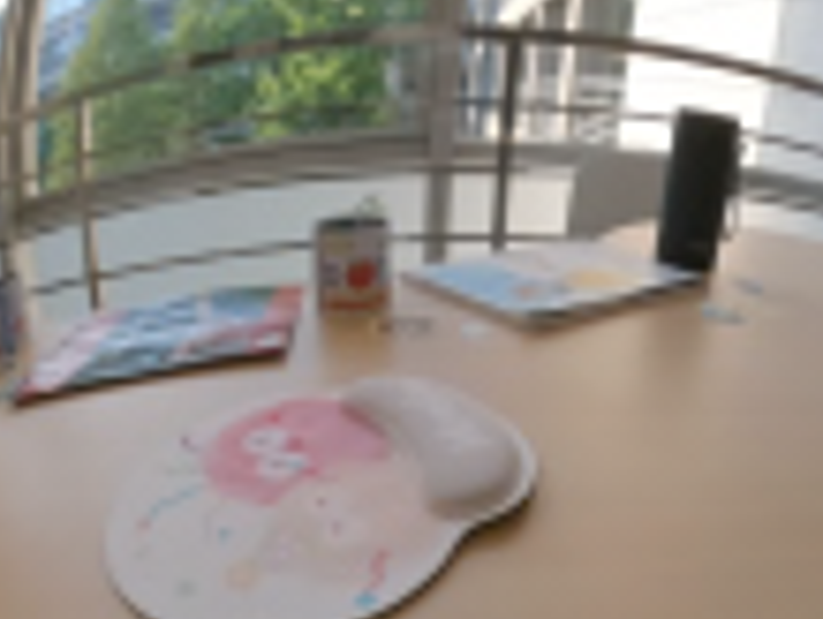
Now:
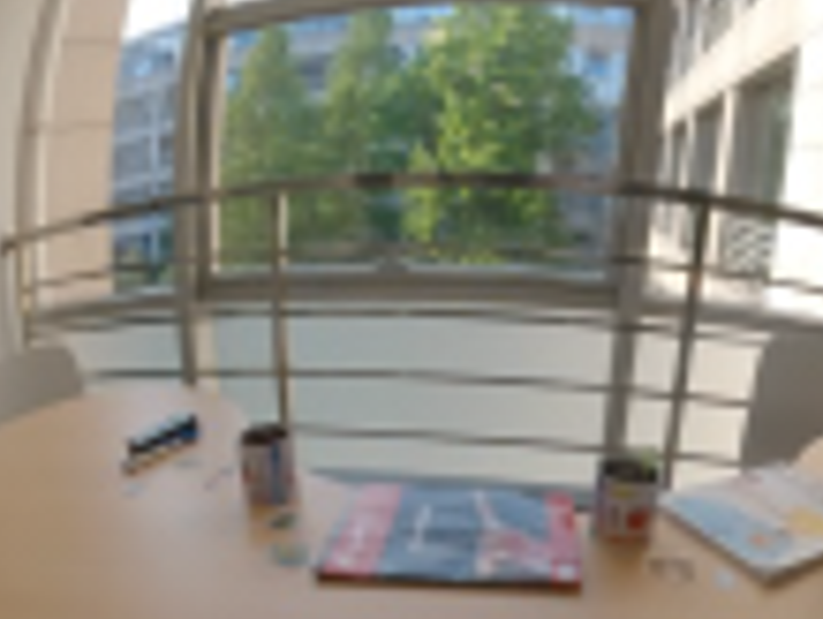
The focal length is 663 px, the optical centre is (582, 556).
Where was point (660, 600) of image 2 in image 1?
[383, 356]
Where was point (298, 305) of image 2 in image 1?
[106, 206]
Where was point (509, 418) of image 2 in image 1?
hidden
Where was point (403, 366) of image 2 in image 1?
[212, 247]
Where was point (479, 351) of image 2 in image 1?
[287, 218]
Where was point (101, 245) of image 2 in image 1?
out of view
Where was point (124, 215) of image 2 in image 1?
out of view
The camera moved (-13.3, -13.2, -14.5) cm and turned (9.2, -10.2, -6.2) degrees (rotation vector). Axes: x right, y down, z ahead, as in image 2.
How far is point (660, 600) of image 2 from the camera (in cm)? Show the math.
In image 1: (383, 356)
Lens distortion: too large to triangulate
Depth ≈ 67.2 cm
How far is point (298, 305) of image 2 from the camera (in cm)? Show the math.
In image 1: (106, 206)
Lens distortion: too large to triangulate
Depth ≈ 195.5 cm
